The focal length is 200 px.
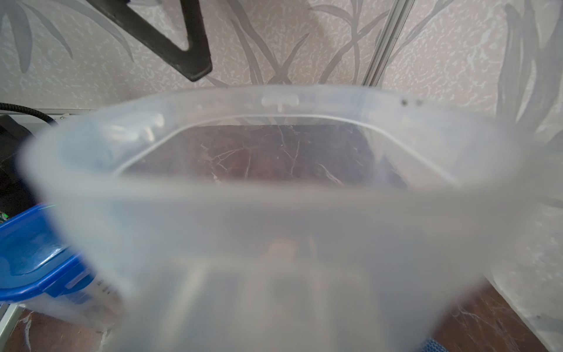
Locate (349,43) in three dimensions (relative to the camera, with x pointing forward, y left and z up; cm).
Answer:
(56.6, -21.2, 35.8)

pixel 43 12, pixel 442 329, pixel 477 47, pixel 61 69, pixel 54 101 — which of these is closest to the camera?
pixel 442 329

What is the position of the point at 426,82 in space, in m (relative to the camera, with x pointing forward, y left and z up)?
(0.480, -0.370, 0.215)

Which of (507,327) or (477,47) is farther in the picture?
(477,47)

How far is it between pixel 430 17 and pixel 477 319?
0.58m

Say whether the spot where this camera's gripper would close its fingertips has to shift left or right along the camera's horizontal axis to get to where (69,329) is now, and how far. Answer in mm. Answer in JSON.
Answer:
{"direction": "left", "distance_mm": 253}

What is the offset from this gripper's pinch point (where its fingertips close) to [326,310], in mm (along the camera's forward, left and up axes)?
(-14, -20, 0)

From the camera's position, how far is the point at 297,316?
70mm

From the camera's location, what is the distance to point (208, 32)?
19.16 inches

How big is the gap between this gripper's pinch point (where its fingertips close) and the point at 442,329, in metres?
0.36

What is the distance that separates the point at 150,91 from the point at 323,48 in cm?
50.0

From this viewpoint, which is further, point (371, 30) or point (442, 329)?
point (371, 30)

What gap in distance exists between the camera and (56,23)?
424 millimetres

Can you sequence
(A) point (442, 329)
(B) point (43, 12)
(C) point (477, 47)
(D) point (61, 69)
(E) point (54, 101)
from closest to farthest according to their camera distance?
(A) point (442, 329) < (C) point (477, 47) < (B) point (43, 12) < (D) point (61, 69) < (E) point (54, 101)

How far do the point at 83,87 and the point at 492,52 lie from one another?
35.78 inches

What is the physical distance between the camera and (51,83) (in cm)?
49.0

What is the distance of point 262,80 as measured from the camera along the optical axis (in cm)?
58.7

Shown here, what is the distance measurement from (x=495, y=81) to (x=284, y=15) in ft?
1.50

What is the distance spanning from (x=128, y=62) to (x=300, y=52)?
1.466 feet

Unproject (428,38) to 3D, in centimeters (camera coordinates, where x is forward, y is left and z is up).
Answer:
(46.8, -36.5, 30.6)

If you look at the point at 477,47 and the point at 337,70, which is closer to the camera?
the point at 477,47

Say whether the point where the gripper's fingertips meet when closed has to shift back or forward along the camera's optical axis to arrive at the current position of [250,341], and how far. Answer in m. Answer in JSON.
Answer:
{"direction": "back", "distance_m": 0.035}

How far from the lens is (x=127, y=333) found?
76 millimetres

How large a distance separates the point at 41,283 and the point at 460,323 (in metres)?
0.50

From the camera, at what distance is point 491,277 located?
38.0cm

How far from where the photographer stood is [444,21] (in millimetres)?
434

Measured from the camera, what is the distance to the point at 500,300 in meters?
0.34
